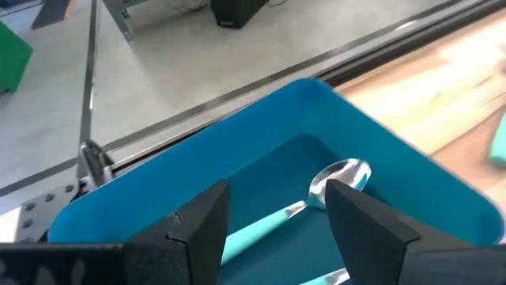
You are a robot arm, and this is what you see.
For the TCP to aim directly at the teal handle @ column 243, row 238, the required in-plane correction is 2 cm to the left and 9 cm down.
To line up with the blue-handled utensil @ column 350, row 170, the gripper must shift right.
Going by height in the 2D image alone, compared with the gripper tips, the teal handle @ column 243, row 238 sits lower.
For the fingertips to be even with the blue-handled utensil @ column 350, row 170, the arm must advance 11 cm.
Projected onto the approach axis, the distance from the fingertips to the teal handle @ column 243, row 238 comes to 8 cm.
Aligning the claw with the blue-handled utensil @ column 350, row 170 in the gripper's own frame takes 8 cm to the right and 5 cm down.
